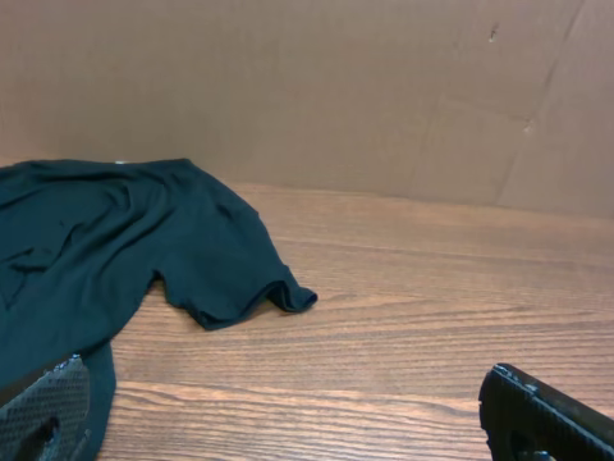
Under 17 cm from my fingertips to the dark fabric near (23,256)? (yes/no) No
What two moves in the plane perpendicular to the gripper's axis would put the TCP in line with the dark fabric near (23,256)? Left: 23.8 cm; down: 11.1 cm
